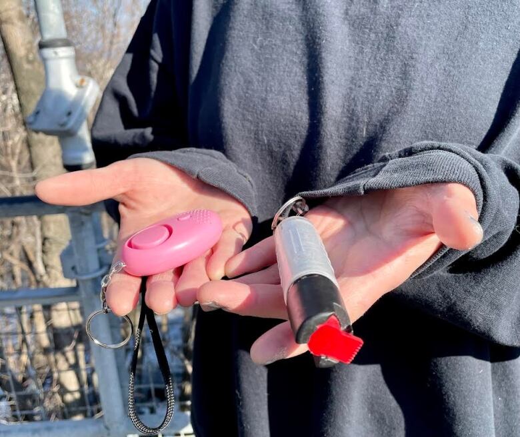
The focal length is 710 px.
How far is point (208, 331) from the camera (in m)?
0.63
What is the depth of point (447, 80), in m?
0.53
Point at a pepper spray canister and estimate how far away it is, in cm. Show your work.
Pixel: (313, 292)
Edge pixels: (283, 207), (336, 363)
Size in the image = sqrt((336 - 283)^2 + (363 - 207)^2) = 165 px
Actual size: about 10.0 cm
Depth = focal length * actual size / size in the image = 710 * 10.0 / 165 = 43.0 cm
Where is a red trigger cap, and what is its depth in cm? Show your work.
Pixel: (334, 342)
Edge pixels: (311, 334), (358, 350)
Size in the image = sqrt((358 - 311)^2 + (350 - 334)^2) = 50 px
Actual size: about 2.9 cm
Depth = focal length * actual size / size in the image = 710 * 2.9 / 50 = 41.2 cm
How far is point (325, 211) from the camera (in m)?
0.55
